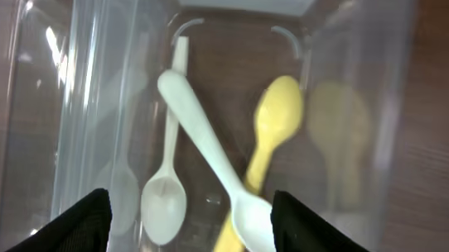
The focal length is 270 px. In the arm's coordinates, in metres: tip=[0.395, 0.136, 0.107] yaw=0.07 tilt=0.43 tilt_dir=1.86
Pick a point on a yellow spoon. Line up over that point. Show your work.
Yellow spoon: at (280, 106)
Spot straight below the gripper: (205, 151)
Error right in the image ≈ 0.053 m
Error up in the image ≈ 0.033 m
Image right, in the arm's axes = (cos(yaw), sin(yaw)) = (cos(0.07), sin(0.07)) = (0.998, 0.070)
Image up, in the arm's axes = (-sin(yaw), cos(yaw)) = (-0.070, 0.998)
Move = error right · image right + error up · image up = 0.053 · (0.998, 0.070) + 0.033 · (-0.070, 0.998) = (0.051, 0.037) m
Target = tip + move = (0.395, 0.136) + (0.051, 0.037) = (0.446, 0.173) m
Distance to move = √(0.051² + 0.037²) = 0.063 m
Lined up before the move (within 0.02 m)? 0.063 ≥ 0.02, so no
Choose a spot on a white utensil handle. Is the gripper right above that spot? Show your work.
White utensil handle: at (175, 89)
Spot straight below the gripper: (205, 151)
Error right in the image ≈ -0.023 m
Error up in the image ≈ 0.045 m
Image right, in the arm's axes = (cos(yaw), sin(yaw)) = (cos(0.07), sin(0.07)) = (0.998, 0.070)
Image up, in the arm's axes = (-sin(yaw), cos(yaw)) = (-0.070, 0.998)
Move = error right · image right + error up · image up = -0.023 · (0.998, 0.070) + 0.045 · (-0.070, 0.998) = (-0.026, 0.043) m
Target = tip + move = (0.395, 0.136) + (-0.026, 0.043) = (0.369, 0.179) m
Distance to move = √((-0.026)² + 0.043²) = 0.050 m
Lined up (within 0.02 m)? 0.050 ≥ 0.02, so no
